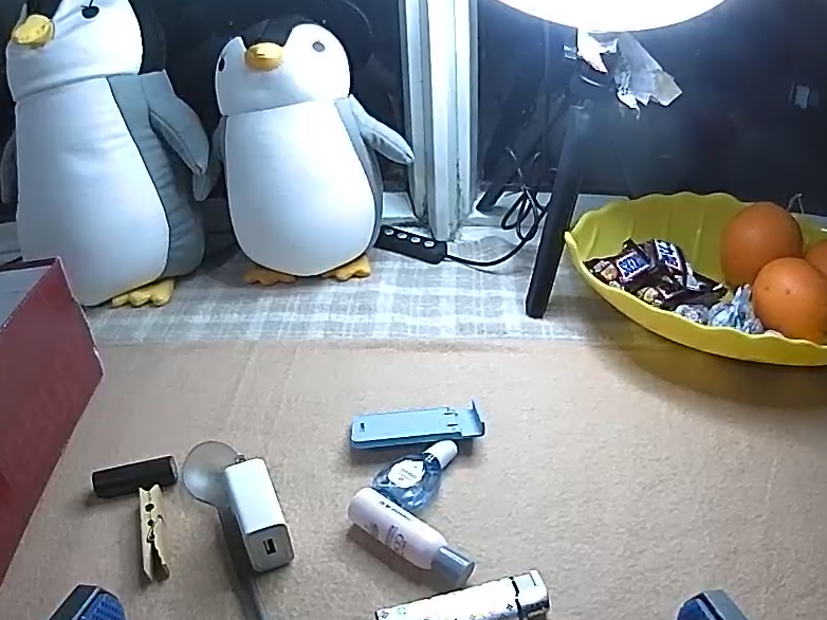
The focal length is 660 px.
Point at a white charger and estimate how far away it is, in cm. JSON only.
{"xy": [256, 511], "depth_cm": 31.5}
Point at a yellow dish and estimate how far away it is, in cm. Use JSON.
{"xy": [691, 220], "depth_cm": 51.6}
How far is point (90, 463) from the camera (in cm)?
39.0
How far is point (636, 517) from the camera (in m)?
0.340
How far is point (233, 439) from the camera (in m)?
0.401
